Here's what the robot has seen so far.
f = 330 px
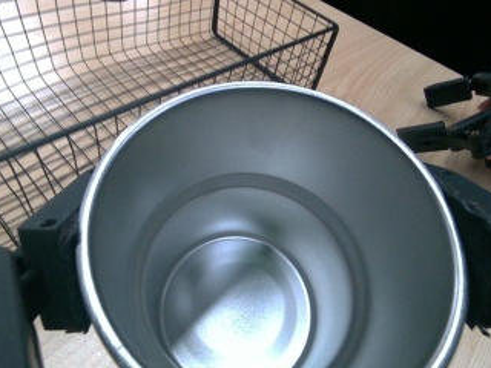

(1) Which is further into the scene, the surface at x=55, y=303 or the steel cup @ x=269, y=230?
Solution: The steel cup @ x=269, y=230.
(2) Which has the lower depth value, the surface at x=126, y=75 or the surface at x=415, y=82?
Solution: The surface at x=126, y=75.
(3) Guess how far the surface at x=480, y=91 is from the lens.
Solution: 321 millimeters.
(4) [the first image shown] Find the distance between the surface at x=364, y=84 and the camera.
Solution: 371 millimeters.
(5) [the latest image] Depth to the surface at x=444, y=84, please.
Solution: 339 millimeters.
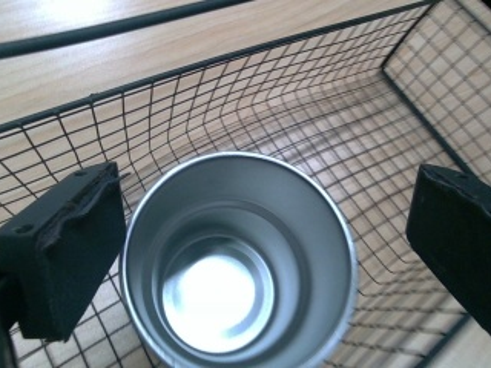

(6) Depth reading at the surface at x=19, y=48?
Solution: 85 millimeters.
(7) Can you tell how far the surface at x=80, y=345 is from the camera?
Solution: 161 millimeters.
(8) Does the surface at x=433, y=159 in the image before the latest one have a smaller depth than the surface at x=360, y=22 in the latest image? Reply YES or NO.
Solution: NO.
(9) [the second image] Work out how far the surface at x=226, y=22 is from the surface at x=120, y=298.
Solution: 233 millimeters.
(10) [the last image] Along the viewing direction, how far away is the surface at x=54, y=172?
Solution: 199 millimeters.
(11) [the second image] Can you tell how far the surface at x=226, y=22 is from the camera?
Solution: 285 millimeters.
